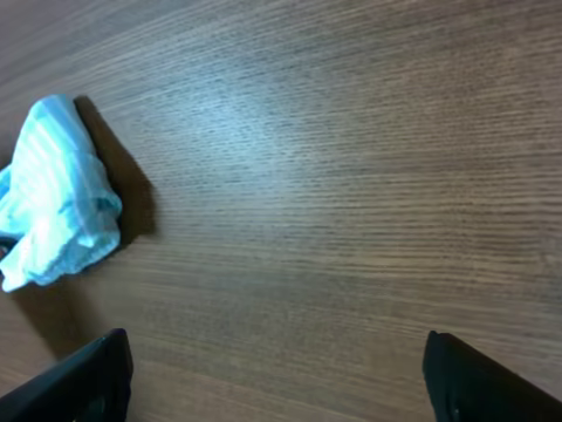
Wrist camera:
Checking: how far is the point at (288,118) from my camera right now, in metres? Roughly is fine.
Depth: 0.19 m.
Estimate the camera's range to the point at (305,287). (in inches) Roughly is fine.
Maybe 8 in.
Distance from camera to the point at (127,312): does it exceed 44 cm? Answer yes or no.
no
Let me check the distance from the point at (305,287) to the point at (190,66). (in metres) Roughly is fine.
~0.14 m
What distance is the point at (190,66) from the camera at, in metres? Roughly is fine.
0.22 m from the camera.
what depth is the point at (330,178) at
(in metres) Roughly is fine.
It's 0.19 m away.
